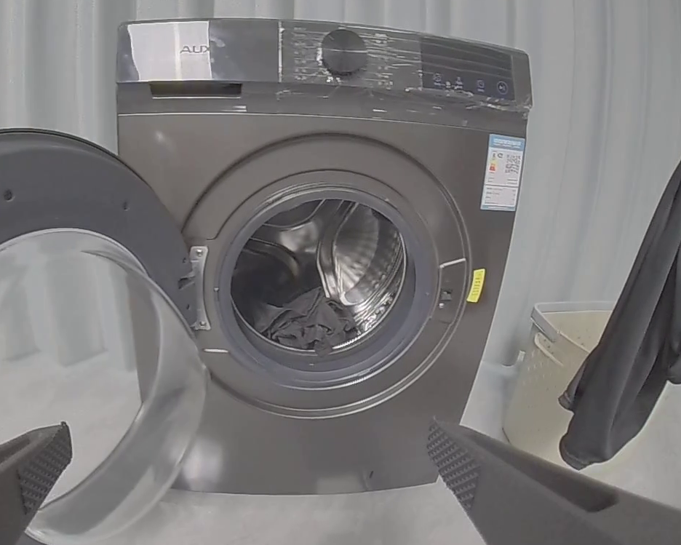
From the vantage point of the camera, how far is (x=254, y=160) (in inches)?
18.65

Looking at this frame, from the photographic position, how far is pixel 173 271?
42.9cm

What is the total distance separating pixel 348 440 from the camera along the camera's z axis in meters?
0.677

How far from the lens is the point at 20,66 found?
0.622 meters

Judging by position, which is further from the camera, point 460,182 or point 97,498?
point 460,182

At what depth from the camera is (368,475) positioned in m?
0.727

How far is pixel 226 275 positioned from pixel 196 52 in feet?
1.006

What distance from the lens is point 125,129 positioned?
414 mm

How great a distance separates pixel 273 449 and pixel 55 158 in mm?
598

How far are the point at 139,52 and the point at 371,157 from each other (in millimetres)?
339

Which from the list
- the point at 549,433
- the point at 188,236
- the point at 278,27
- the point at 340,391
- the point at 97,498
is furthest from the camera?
the point at 549,433

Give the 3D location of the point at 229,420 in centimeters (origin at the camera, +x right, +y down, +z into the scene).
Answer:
(-18.1, 25.9, 61.0)

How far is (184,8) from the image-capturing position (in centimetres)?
70.7

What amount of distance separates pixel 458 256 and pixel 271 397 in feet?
1.236

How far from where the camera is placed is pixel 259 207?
19.58 inches

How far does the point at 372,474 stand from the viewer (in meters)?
0.728

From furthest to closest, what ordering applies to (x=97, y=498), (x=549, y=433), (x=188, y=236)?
(x=549, y=433)
(x=188, y=236)
(x=97, y=498)

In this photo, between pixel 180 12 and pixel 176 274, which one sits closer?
pixel 176 274

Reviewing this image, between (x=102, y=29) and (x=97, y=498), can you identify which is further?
(x=102, y=29)

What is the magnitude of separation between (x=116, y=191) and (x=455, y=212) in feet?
1.504

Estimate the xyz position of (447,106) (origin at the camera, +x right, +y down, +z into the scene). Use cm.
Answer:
(15.4, -22.2, 49.5)

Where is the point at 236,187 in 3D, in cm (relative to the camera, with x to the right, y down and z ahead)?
(-13.7, -11.4, 48.3)

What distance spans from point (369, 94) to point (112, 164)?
0.330 m
